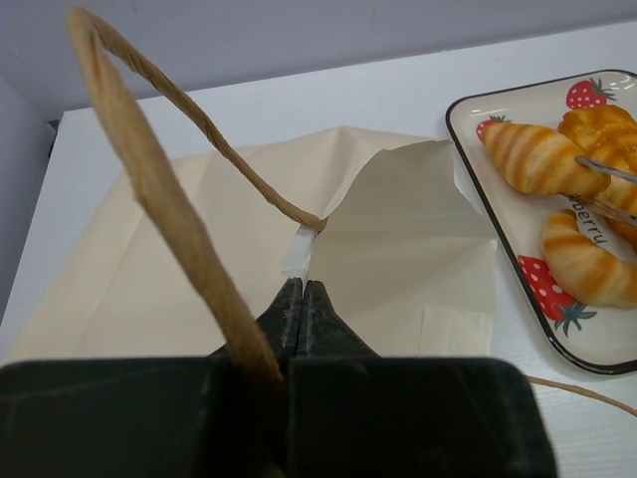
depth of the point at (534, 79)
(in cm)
53.0cm
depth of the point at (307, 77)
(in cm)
57.4cm
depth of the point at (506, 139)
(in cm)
42.5cm
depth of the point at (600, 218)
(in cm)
41.5cm
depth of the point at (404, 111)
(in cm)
52.2cm
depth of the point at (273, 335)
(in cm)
9.2cm
